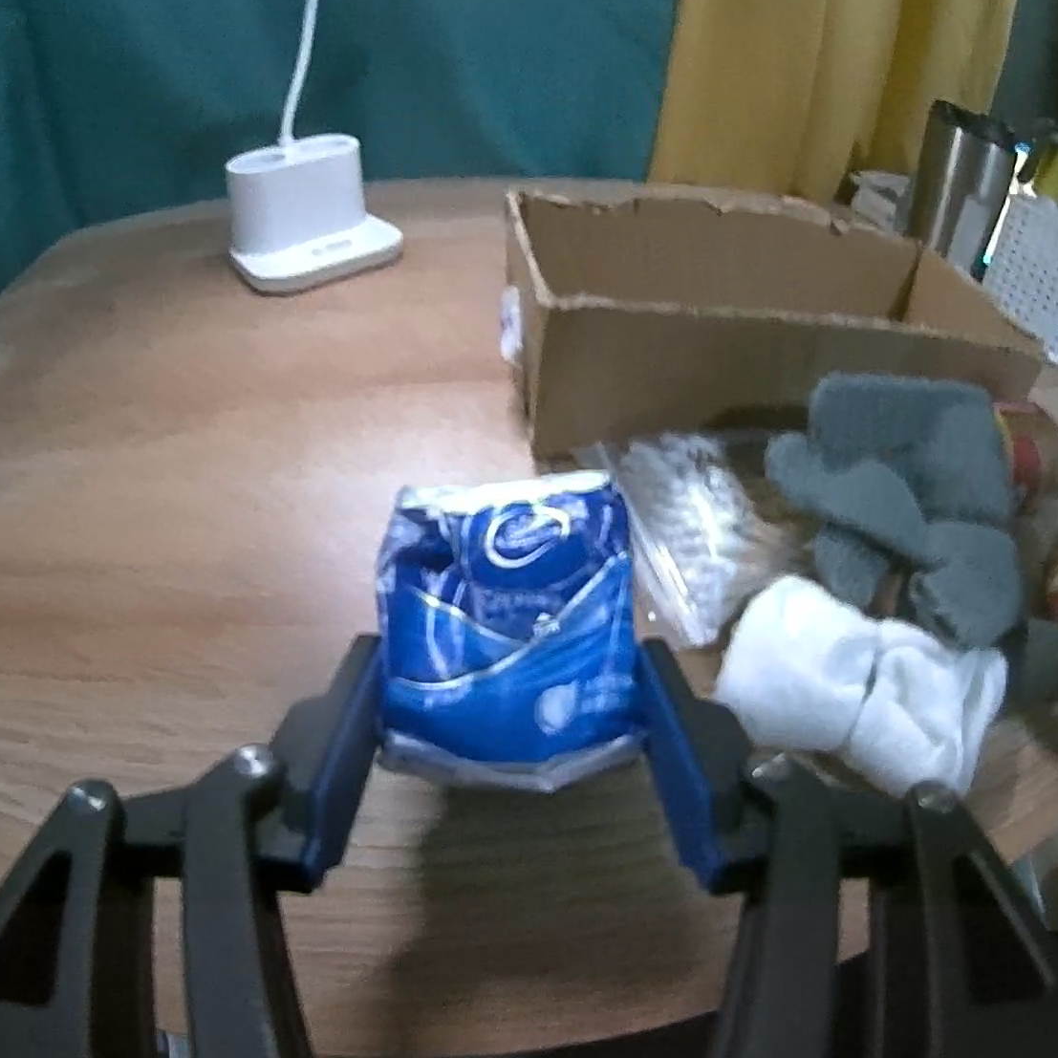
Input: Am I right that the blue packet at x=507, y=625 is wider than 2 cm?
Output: yep
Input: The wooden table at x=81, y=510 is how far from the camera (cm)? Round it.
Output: Somewhere near 19 cm.
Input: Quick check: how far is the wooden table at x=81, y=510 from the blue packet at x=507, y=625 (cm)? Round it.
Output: ~19 cm
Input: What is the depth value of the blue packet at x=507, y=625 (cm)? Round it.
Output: About 11 cm.
